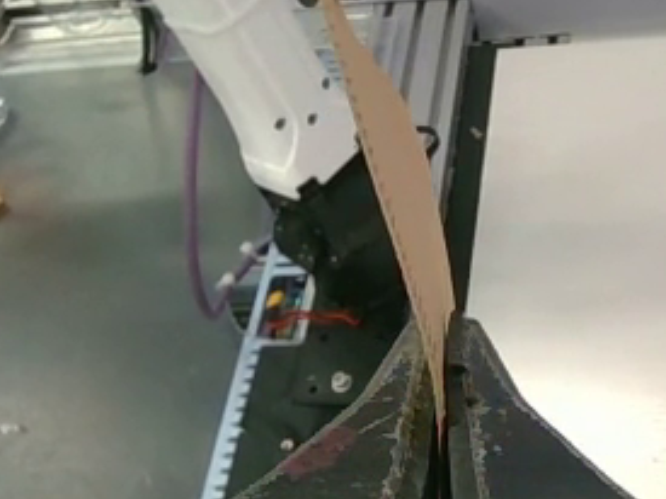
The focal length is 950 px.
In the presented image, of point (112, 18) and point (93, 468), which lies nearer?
point (93, 468)

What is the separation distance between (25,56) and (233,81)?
0.541 meters

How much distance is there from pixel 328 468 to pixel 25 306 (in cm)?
72.7

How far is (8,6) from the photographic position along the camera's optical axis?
3.391ft

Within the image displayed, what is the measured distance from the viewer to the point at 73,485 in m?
0.664

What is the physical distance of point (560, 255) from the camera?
0.657 meters

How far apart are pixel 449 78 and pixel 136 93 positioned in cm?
29.7

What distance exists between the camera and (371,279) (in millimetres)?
641

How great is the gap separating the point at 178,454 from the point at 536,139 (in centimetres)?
34.8

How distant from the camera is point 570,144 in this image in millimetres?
715

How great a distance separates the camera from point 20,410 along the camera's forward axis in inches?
28.22

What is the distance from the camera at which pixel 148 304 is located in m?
0.741

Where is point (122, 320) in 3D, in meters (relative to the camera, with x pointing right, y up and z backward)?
(-0.154, -0.053, -0.739)

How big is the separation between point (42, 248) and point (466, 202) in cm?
35.0

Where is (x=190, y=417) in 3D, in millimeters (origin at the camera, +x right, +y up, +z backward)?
(-94, -114, -669)

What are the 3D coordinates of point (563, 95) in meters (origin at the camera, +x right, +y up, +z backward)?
(0.186, 0.124, -0.746)

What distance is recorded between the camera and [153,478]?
0.649 metres

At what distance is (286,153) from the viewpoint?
54.5cm

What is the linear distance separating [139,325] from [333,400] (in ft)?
0.583
